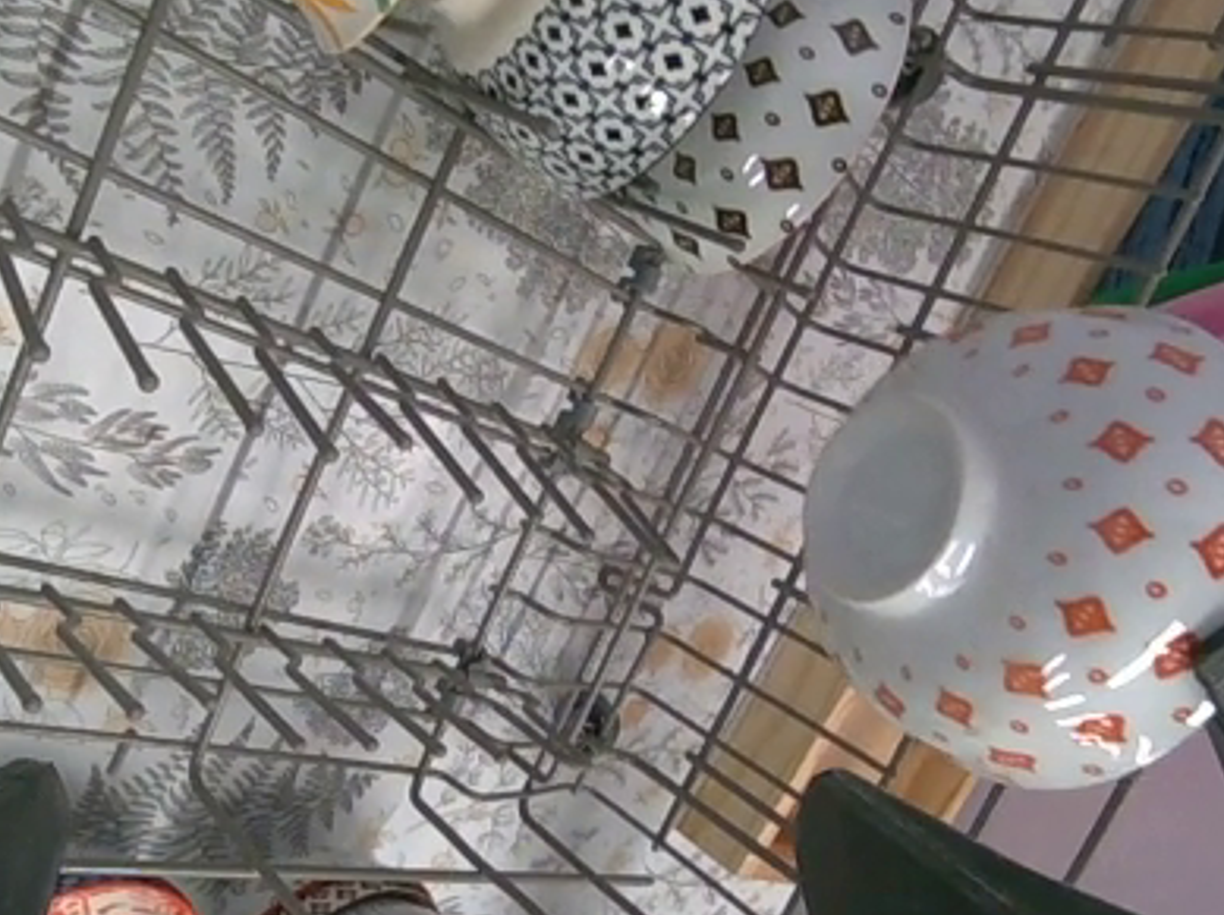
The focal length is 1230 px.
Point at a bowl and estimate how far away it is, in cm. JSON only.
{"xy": [1055, 501], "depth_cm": 25.0}
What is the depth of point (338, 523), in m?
0.480
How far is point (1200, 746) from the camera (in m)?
0.770
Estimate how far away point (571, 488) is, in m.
0.549
